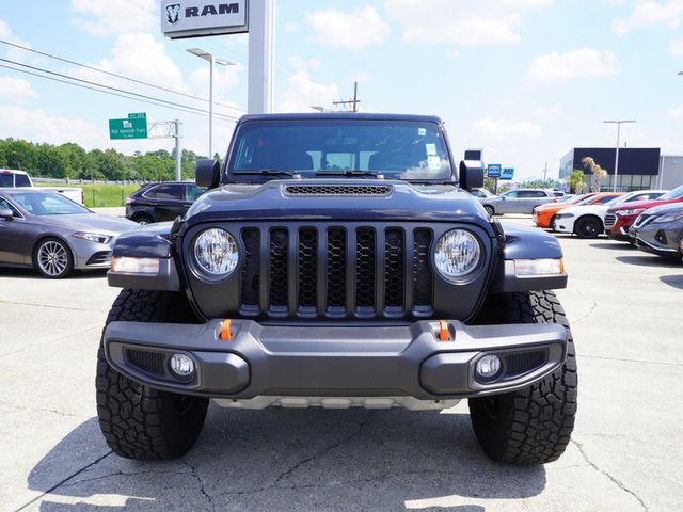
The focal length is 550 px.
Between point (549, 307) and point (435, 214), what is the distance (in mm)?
734

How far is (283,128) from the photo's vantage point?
3.77 metres

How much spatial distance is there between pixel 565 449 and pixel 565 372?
17.8 inches

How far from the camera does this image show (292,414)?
3410 millimetres

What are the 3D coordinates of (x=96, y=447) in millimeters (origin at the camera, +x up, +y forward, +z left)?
(-1020, 2916, 1304)

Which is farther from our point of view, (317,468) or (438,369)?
(317,468)

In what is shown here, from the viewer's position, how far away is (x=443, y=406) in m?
2.29

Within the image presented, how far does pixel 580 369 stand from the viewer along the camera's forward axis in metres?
4.29

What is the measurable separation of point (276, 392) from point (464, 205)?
1.13 metres

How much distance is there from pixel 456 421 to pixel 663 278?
714 centimetres

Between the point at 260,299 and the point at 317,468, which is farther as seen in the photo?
the point at 317,468

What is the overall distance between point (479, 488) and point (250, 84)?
18915 mm

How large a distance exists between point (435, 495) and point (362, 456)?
502 millimetres

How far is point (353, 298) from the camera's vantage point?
2297 millimetres

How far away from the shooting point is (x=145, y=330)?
2.18m

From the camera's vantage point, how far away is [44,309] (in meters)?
6.11

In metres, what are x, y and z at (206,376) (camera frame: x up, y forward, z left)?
(-0.45, 2.07, 0.51)

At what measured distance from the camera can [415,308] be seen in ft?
7.68

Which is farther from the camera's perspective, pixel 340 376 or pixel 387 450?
pixel 387 450

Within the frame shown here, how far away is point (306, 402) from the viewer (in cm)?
222

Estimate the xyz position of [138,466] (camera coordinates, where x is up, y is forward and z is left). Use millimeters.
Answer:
(-1052, 2732, 1015)
